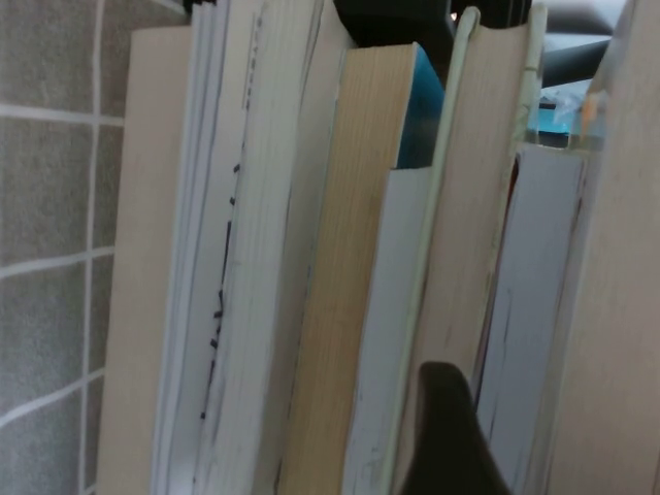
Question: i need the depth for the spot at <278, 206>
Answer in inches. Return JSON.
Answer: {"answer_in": 7.0}

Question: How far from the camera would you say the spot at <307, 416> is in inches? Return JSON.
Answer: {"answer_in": 8.1}

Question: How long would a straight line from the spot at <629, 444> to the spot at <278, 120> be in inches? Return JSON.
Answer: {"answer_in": 4.7}

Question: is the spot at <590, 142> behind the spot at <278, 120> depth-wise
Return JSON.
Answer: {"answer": false}

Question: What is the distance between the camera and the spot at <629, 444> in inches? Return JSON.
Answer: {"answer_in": 5.2}

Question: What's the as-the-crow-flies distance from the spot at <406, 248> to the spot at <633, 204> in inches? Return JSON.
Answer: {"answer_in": 2.5}

